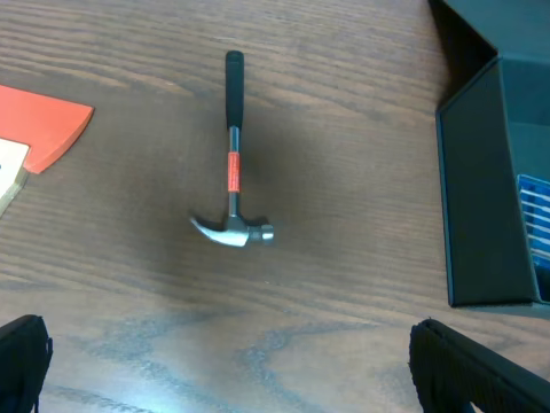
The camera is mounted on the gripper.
Suppose the orange scraper stays put and the gripper edges right from the camera's view. Does the gap between them shrink?
no
If I poke the orange scraper on its right side, will it slide toward the centre of the photo?
no
